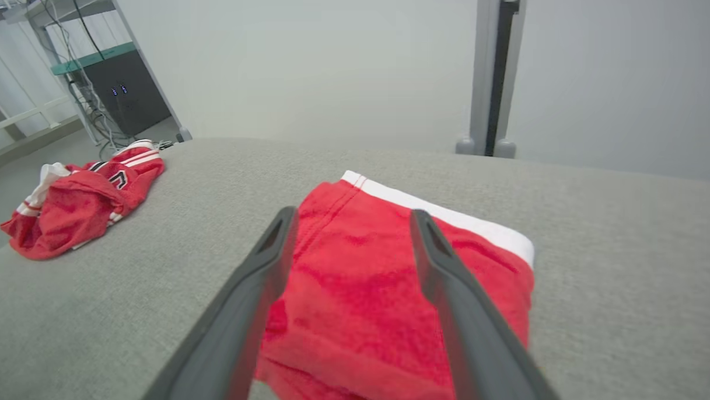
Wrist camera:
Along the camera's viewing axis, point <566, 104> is 502 mm out.
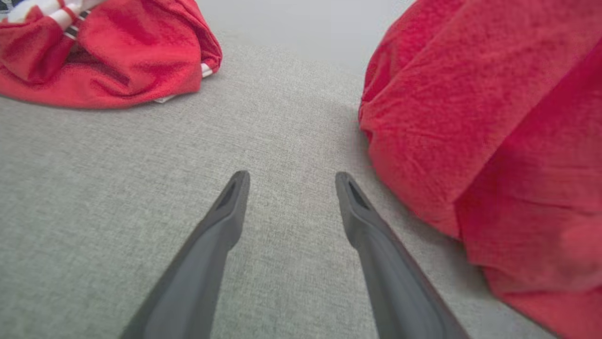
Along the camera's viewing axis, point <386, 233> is 72 mm out.
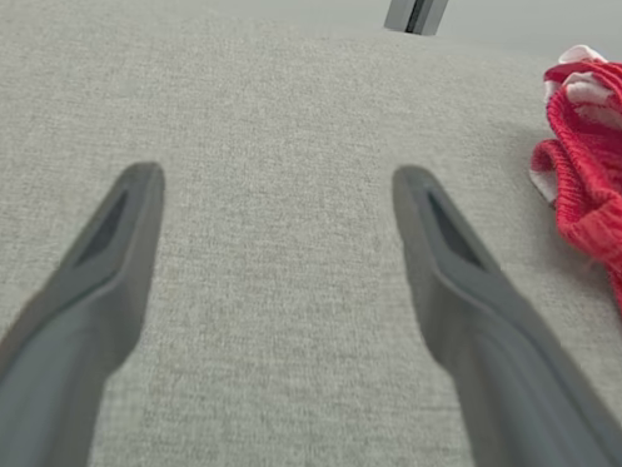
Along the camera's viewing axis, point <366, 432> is 189 mm out.
